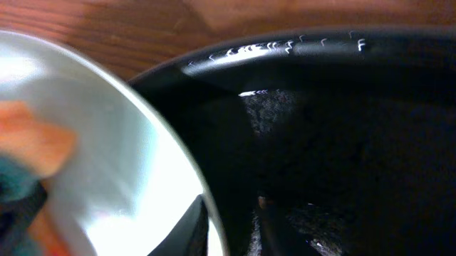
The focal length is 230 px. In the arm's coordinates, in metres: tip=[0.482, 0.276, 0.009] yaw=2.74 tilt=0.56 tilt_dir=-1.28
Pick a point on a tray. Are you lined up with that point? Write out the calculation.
Tray: at (285, 52)
Where the gripper would land: (233, 204)
Offset right in the picture ≈ 0.025 m
Offset up in the picture ≈ 0.061 m
Picture right, in the arm's axes = (cos(yaw), sin(yaw)) = (cos(2.74), sin(2.74)) = (-0.920, 0.391)
Picture up, in the arm's axes = (-sin(yaw), cos(yaw)) = (-0.391, -0.920)
Move = offset right × picture right + offset up × picture up = 0.025 × (-0.920, 0.391) + 0.061 × (-0.391, -0.920) = (-0.047, -0.046) m
New position = tip + move = (0.482, 0.276) + (-0.047, -0.046) = (0.435, 0.230) m
Distance to move = √((-0.047)² + (-0.046)²) = 0.066 m
Lined up (within 0.02 m)? 0.066 ≥ 0.02, so no
